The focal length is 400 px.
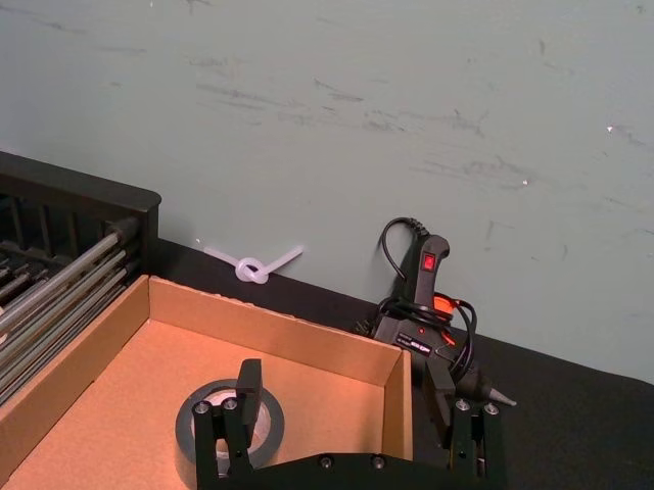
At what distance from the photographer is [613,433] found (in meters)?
0.309

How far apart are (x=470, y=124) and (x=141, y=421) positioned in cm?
29.5

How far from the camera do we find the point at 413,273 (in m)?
0.318

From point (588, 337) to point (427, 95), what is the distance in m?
0.256

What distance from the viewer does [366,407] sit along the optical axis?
0.923ft

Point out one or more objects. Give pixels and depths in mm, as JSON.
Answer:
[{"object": "brown box", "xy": [268, 331], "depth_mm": 296}, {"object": "silver tape", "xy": [276, 426], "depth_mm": 228}]

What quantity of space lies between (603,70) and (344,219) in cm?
20.9

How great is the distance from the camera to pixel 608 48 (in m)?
0.252

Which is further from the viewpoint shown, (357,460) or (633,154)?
(633,154)

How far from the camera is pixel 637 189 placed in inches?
11.31

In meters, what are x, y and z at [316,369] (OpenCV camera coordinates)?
(-0.010, 0.089, 0.302)

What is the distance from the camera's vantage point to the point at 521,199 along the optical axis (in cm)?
30.9

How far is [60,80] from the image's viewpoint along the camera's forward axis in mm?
353

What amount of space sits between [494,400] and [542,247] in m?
0.128

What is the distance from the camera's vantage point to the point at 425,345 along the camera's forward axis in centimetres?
29.8

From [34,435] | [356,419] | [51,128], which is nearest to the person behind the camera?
[34,435]

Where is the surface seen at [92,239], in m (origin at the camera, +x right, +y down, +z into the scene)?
(-0.189, -0.009, 0.319)

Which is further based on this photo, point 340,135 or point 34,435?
point 340,135
